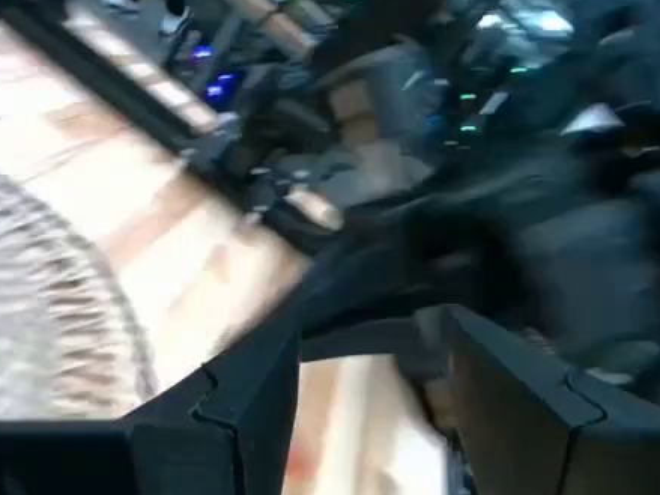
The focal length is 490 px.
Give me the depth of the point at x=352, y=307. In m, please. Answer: About 0.196 m.
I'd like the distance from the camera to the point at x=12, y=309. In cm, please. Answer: About 31.7 cm.
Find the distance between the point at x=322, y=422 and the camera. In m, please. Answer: About 0.433 m.
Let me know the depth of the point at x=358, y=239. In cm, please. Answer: About 21.0 cm.
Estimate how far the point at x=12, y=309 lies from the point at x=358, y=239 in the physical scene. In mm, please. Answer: About 249 mm.
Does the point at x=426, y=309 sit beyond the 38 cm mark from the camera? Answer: No.
